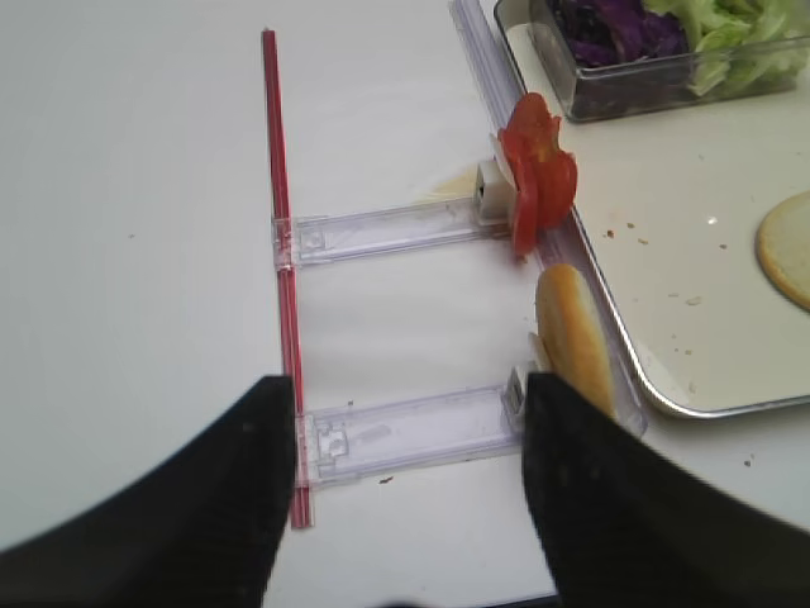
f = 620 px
viewer distance to the tray at (718, 347) (cm) = 35
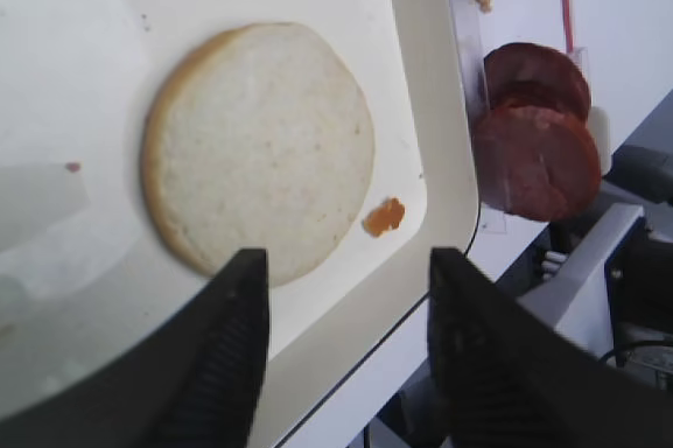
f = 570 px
viewer distance to the crumb at (385, 218) (cm) = 26
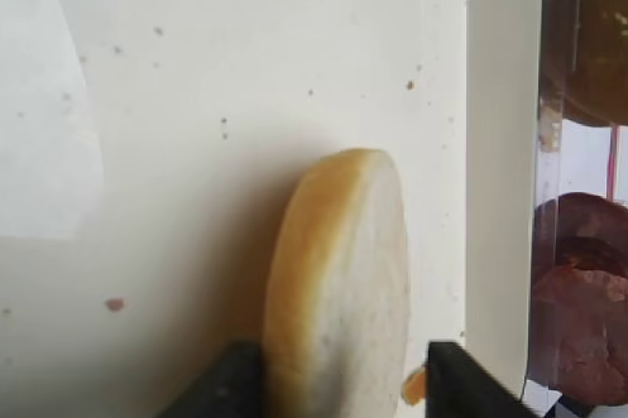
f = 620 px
viewer distance to the crumb at (114, 304) (cm) = 13
